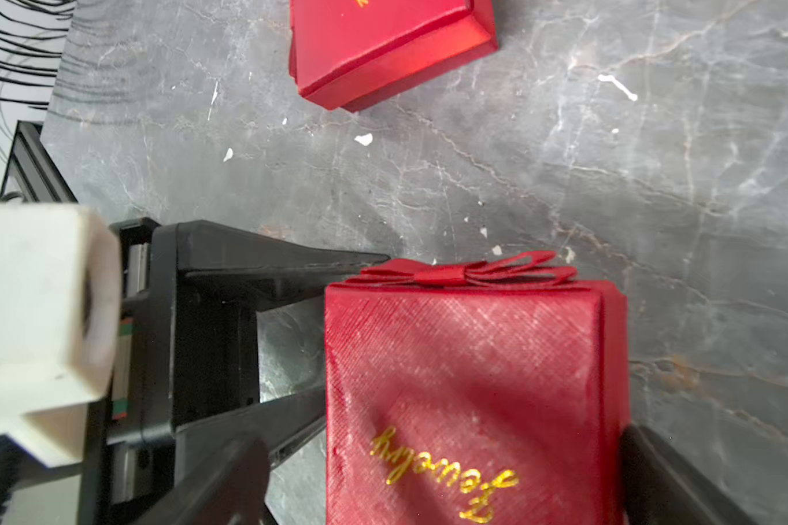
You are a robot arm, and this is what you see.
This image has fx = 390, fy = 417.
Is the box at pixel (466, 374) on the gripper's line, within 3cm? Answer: Yes.
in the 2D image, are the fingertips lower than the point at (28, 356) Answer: Yes.
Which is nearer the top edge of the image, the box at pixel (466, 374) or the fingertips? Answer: The box at pixel (466, 374).
